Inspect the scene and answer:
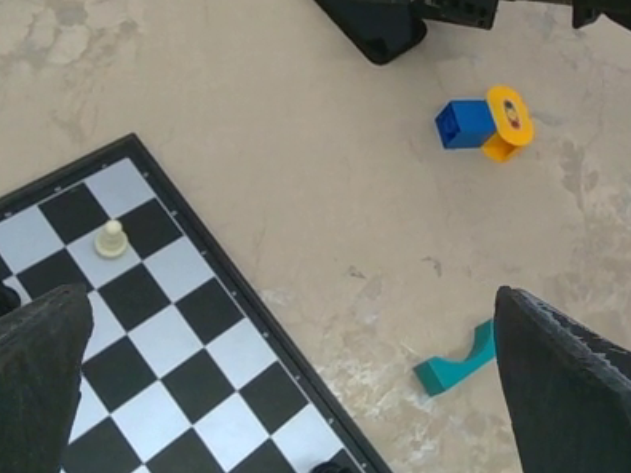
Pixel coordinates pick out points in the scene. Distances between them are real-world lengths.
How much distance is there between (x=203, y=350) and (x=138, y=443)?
0.068 m

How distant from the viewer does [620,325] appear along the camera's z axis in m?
0.592

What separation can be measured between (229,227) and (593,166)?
367 millimetres

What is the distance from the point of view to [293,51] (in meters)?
0.600

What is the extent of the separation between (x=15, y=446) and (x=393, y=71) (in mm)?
561

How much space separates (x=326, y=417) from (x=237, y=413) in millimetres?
60

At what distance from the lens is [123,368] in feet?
1.428

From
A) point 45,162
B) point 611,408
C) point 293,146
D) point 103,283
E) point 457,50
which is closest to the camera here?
point 611,408

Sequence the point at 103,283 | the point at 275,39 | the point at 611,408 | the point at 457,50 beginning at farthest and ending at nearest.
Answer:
the point at 457,50 > the point at 275,39 > the point at 103,283 > the point at 611,408

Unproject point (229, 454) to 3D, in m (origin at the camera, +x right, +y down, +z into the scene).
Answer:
(-0.053, 0.134, 0.435)

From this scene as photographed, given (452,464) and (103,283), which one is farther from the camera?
(452,464)

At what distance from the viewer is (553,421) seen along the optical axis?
0.111 metres

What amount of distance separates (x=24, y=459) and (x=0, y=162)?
41.5 centimetres

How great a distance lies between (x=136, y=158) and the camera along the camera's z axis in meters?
0.493

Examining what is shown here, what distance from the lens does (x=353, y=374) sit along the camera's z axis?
0.502 m

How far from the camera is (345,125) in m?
0.587

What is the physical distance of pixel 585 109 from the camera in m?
0.685

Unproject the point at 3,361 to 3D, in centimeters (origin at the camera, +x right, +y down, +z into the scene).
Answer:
(-4.9, 1.9, 10.9)

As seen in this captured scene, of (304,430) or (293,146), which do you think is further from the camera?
(293,146)

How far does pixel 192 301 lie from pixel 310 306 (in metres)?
0.092

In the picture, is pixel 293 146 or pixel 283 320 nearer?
pixel 283 320

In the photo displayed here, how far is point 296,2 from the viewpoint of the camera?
24.57 inches

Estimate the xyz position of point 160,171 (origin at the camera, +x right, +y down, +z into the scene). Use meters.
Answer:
(-0.111, -0.047, 0.494)
